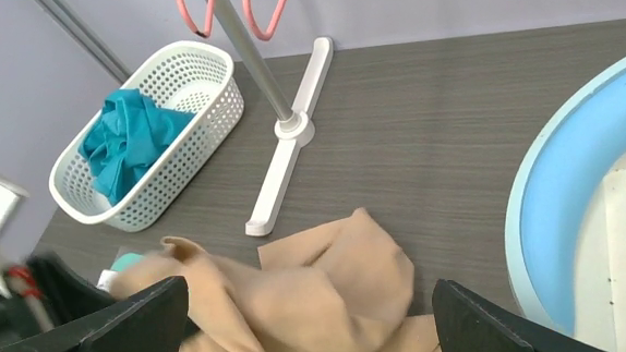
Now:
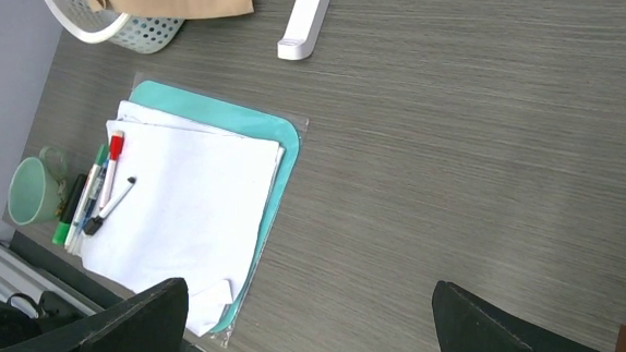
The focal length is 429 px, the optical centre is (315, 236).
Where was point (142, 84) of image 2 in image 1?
[124, 256]
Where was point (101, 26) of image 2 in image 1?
[98, 211]
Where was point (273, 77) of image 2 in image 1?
[240, 249]
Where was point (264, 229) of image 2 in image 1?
out of view
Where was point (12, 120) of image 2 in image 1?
out of view
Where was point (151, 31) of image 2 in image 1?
[139, 214]
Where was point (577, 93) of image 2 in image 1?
[465, 254]
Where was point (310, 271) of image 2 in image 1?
out of view
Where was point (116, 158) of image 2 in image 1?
hidden
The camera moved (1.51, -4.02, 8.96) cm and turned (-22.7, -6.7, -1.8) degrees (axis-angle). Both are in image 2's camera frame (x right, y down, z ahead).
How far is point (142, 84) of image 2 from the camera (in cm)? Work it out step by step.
In image 1: (124, 256)
Lens distortion: small
With the camera's turn undone = (124, 256) rotated by (22.7, 6.7, 1.8) degrees = (174, 77)
Shift in x = 174 - 142 = 32 px
Pixels from centre = 174 - 315 = -141 px
Depth = (focal length * move right - pixels from centre * move ahead) / shift = (429 * 1.51 - (-141) * 8.96) / 32 = (647.79 - (-1263.36)) / 32 = 1911.15 / 32 = 59.7 cm
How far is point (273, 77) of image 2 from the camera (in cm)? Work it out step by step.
In image 1: (240, 249)
Lens distortion: small
With the camera's turn undone = (240, 249) rotated by (22.7, 6.7, 1.8) degrees = (291, 71)
Shift in x = 291 - 273 = 18 px
Pixels from centre = 291 - 315 = -24 px
Depth = (focal length * move right - pixels from centre * move ahead) / shift = (429 * 1.51 - (-24) * 8.96) / 18 = (647.79 - (-215.04)) / 18 = 862.83 / 18 = 47.9 cm
